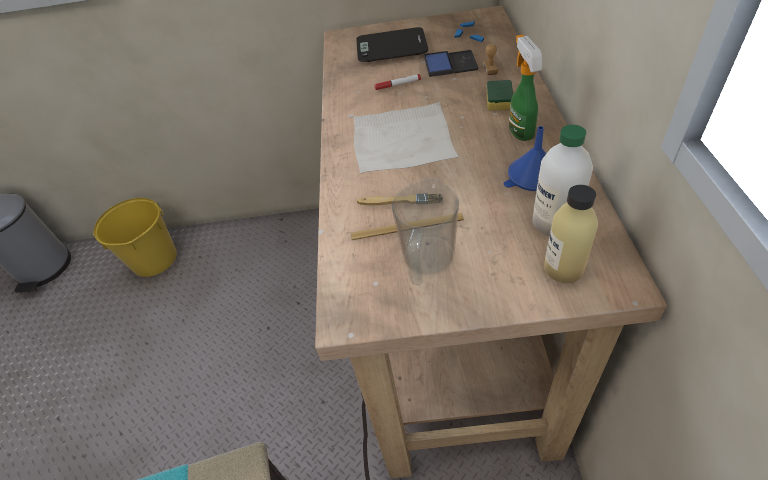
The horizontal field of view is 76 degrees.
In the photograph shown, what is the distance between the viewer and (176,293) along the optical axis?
7.076ft

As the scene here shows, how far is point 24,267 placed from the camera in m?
2.186

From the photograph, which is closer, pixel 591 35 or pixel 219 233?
pixel 591 35

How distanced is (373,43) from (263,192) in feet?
3.259

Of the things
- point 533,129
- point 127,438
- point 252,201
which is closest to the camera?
point 533,129

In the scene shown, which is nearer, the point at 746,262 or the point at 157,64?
the point at 746,262

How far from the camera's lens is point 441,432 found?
4.592ft

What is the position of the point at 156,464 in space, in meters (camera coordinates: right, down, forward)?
(-0.763, 0.753, 1.663)

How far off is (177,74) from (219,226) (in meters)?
0.782

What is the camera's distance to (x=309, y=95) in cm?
196.3

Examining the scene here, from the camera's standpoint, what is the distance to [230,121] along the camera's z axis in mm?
2026

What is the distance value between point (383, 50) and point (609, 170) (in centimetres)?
82.7

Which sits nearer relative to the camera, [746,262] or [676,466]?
[746,262]

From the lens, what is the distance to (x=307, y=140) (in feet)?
6.955

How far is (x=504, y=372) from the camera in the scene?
58.31 inches

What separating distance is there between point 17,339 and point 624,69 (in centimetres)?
242.0

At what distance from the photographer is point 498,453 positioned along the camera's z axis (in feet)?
5.126

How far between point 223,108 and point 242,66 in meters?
0.208

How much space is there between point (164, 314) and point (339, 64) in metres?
1.283

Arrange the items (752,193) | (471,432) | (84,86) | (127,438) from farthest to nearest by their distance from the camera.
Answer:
(84,86)
(127,438)
(471,432)
(752,193)

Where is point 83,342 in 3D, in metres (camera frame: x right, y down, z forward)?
(-1.235, 0.421, 2.037)

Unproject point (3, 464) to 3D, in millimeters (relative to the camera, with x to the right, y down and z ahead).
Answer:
(-1323, 781, 1724)

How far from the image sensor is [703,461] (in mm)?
813
